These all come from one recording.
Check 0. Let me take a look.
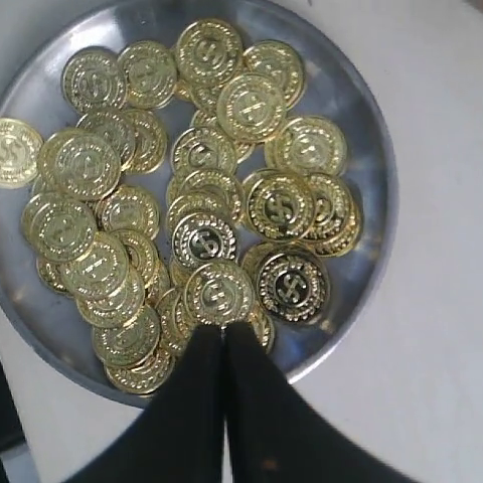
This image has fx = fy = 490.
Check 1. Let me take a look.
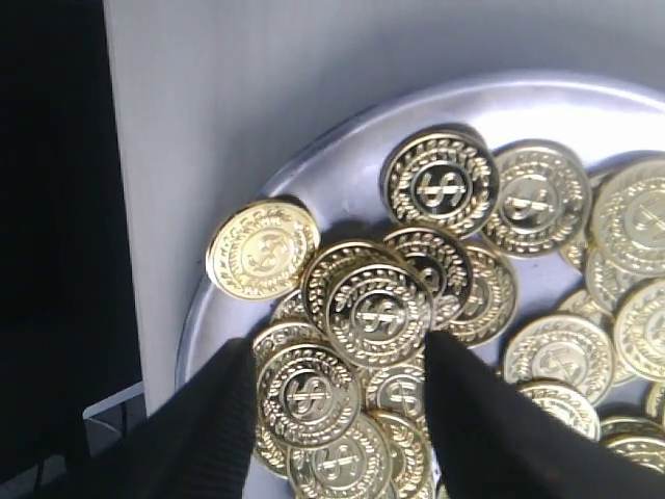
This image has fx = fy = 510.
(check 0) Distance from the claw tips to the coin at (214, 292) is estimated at 11.6 cm.
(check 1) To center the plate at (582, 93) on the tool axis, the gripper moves 6.8 cm right and 5.8 cm up.
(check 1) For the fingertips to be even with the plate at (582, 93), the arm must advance 4.0 cm.
